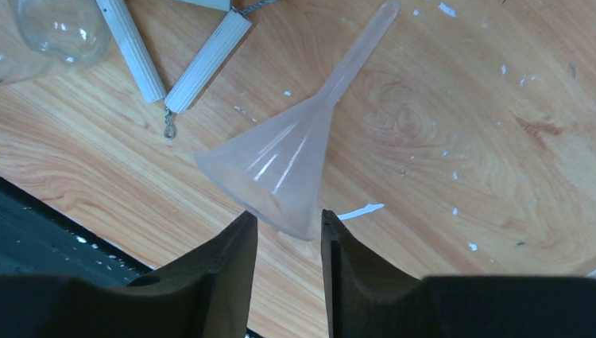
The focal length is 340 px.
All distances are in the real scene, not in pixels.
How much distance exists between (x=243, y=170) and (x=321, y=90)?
0.189ft

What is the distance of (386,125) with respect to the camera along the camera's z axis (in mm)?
167

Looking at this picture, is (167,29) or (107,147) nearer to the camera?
(167,29)

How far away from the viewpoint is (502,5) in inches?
5.67

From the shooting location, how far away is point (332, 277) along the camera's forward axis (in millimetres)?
105

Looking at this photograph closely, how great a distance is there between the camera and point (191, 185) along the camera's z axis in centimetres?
18.7

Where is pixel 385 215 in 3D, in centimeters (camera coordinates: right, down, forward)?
(4.8, 2.6, 18.6)

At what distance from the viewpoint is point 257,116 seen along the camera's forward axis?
0.170 m

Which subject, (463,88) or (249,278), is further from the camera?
(463,88)

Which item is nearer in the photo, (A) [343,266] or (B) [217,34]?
(A) [343,266]

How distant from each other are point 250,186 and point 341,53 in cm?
8.1

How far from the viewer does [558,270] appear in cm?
19.3

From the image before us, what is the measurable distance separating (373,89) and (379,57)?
0.57 inches

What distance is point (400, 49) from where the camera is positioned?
15.4cm

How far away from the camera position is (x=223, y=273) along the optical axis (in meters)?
0.091

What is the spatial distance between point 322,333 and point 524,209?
0.143 meters

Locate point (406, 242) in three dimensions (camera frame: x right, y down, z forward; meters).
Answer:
(0.062, 0.042, 0.192)
